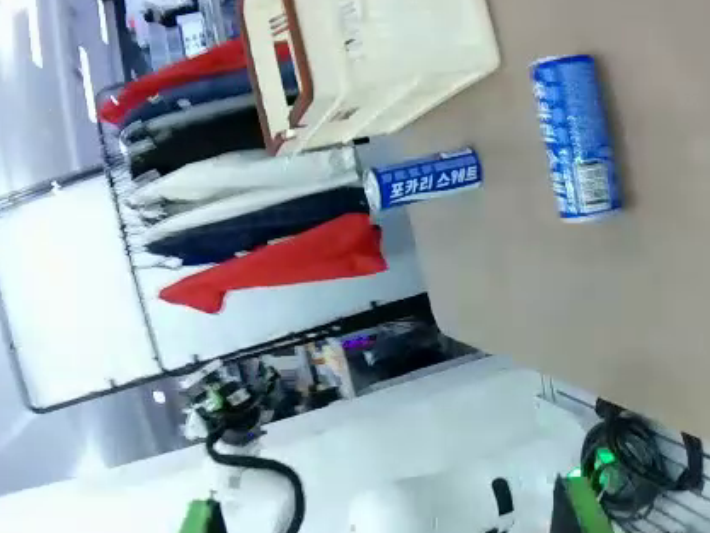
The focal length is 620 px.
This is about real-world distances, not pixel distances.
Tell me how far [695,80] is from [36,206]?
2.65 meters

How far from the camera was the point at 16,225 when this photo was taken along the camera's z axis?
2.41 metres

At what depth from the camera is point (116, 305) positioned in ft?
8.18

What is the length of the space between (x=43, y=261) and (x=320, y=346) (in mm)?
1506

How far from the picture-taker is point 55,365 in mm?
2428

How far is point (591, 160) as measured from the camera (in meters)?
0.44

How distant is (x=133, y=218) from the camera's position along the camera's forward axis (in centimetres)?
197.0

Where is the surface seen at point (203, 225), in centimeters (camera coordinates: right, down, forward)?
(-48.3, -13.4, 190.5)

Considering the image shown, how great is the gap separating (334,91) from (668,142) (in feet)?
1.00

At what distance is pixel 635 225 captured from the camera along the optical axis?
1.503 ft

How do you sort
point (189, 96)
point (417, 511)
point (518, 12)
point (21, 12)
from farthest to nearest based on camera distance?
point (21, 12) → point (189, 96) → point (417, 511) → point (518, 12)

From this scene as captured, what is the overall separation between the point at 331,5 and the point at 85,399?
7.849ft

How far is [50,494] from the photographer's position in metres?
1.81

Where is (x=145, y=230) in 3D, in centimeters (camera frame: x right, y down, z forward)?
(-69.2, -12.5, 193.8)

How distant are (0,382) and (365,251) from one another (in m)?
2.25

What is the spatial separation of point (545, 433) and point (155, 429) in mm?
5072

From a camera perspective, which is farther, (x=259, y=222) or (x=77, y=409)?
(x=77, y=409)

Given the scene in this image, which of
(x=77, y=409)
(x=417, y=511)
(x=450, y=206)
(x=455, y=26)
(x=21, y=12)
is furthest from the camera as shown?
(x=21, y=12)

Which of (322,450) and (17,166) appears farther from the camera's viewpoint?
(17,166)

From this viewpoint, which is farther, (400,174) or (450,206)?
(450,206)

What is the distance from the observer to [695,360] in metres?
0.42

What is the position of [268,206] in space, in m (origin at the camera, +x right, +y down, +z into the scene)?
(-0.277, -0.191, 1.927)

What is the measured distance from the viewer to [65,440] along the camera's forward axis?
3590 mm
